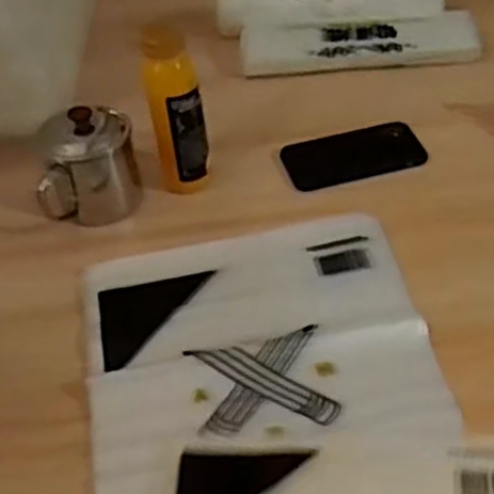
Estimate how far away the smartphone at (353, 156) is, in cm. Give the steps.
Edges: (285, 171), (419, 140)
True span parallel to the image plane ≈ 15.1 cm
Span in the image = √((419 - 285)² + (171 - 140)²) = 138 px
Focal length ≈ 800 px
Distance from the camera = focal length × true span / span in the image = 800 × 15.1 / 138 = 87.5 cm
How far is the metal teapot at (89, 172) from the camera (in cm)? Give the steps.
Edges: (89, 105), (89, 226)
True span parallel to the image plane ≈ 12.3 cm
Span in the image = 226 - 105 = 121 px
Distance from the camera = focal length × true span / span in the image = 800 × 12.3 / 121 = 81.3 cm
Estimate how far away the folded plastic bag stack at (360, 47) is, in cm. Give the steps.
Edges: (240, 51), (479, 35)
True span parallel to the image plane ≈ 29.1 cm
Span in the image = √((479 - 240)² + (51 - 35)²) = 240 px
Distance from the camera = focal length × true span / span in the image = 800 × 29.1 / 240 = 97.0 cm
